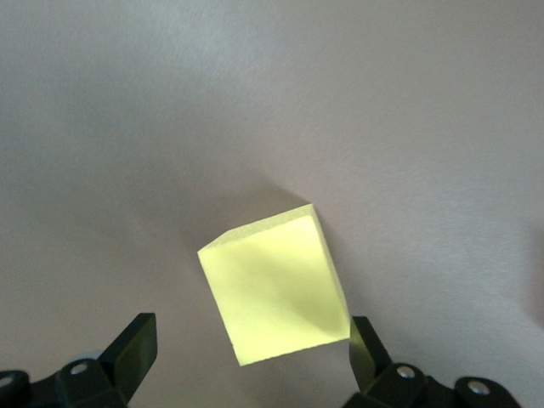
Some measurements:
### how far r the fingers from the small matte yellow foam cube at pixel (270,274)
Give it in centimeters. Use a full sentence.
The separation between the fingertips and the small matte yellow foam cube at pixel (270,274) measures 3.3 cm.

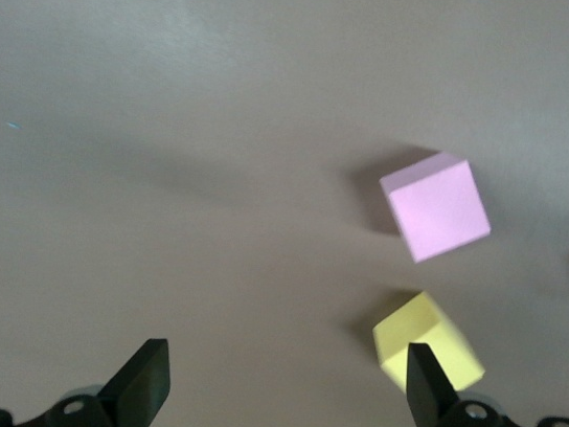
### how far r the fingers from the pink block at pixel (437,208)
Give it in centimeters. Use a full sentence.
The separation between the fingertips and the pink block at pixel (437,208) measures 18.1 cm.

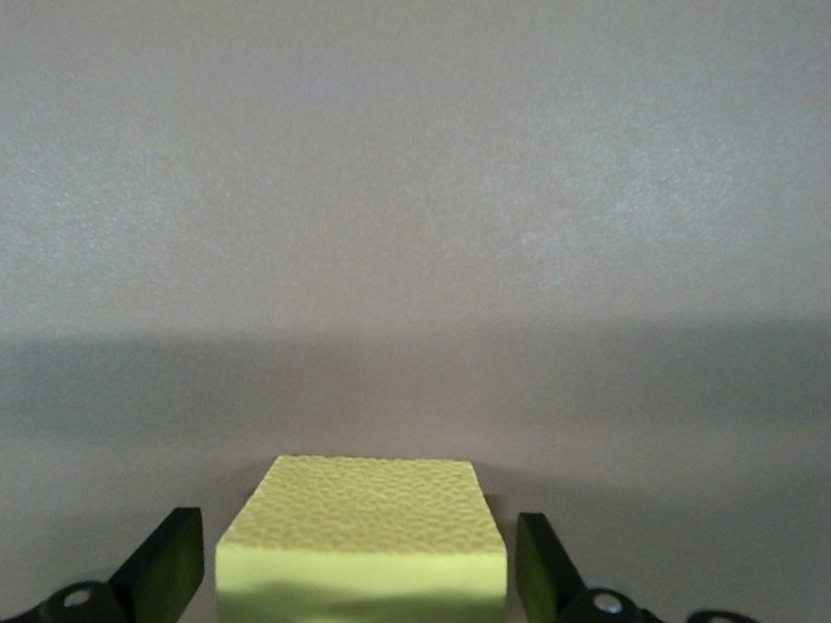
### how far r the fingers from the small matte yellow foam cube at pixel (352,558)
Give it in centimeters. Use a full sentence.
The separation between the fingertips and the small matte yellow foam cube at pixel (352,558) measures 6.0 cm.

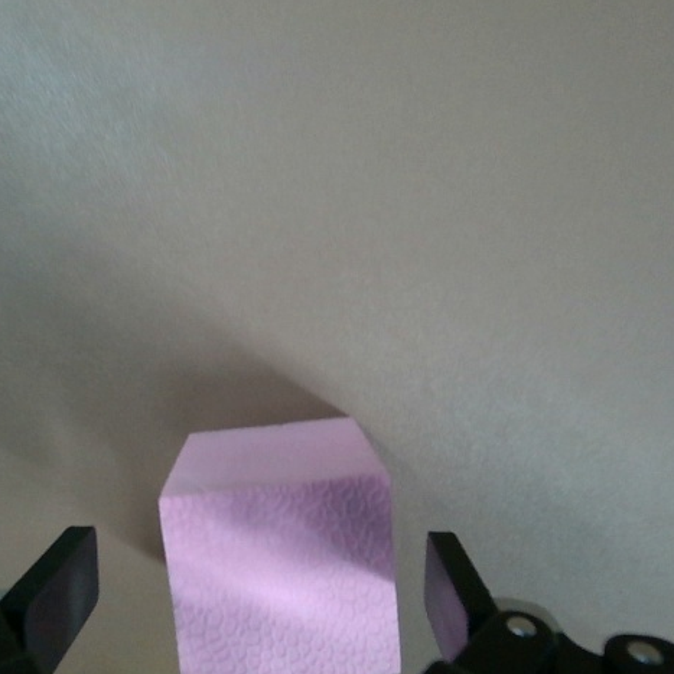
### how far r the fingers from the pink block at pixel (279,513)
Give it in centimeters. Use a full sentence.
The separation between the fingertips and the pink block at pixel (279,513) measures 2.9 cm.

